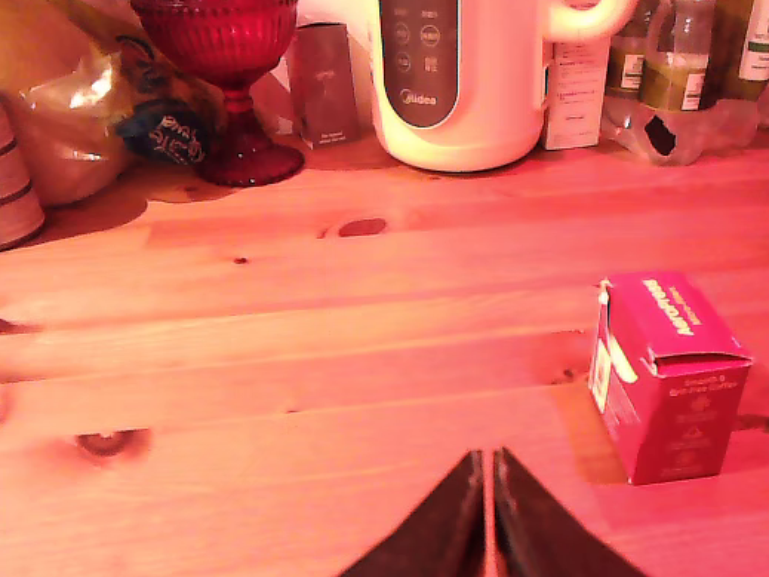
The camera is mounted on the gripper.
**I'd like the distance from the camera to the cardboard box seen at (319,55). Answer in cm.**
~64.1 centimetres.

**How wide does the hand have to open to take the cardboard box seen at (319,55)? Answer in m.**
~0.060 metres.

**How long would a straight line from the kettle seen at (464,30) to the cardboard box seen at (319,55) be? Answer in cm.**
~17.3 centimetres.

